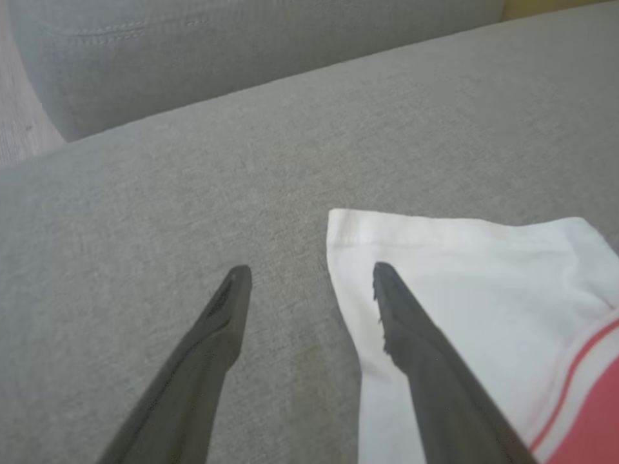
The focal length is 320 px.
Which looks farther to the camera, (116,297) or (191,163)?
(191,163)

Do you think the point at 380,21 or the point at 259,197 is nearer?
the point at 259,197

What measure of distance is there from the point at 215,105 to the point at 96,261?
0.404 feet

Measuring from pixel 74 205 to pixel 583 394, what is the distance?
25.2cm

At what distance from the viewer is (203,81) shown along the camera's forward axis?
0.305m

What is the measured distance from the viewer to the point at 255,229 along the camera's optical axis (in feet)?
0.517

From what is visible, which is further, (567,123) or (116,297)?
(567,123)

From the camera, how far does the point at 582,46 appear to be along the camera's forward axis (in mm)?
253

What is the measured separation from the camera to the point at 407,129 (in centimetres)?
19.3

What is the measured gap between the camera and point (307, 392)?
0.129 metres

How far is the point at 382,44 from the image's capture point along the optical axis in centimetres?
35.8

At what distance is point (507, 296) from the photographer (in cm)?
14.6

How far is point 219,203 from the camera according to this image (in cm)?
16.3

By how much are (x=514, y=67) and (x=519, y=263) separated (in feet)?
0.534

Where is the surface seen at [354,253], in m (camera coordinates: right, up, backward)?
(0.022, -0.011, -0.155)

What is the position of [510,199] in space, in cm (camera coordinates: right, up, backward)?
(11.2, 1.8, -17.5)

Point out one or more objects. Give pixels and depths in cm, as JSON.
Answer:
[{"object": "sleeve", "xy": [477, 290], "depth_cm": 14.8}]

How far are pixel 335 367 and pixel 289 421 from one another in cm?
2.9
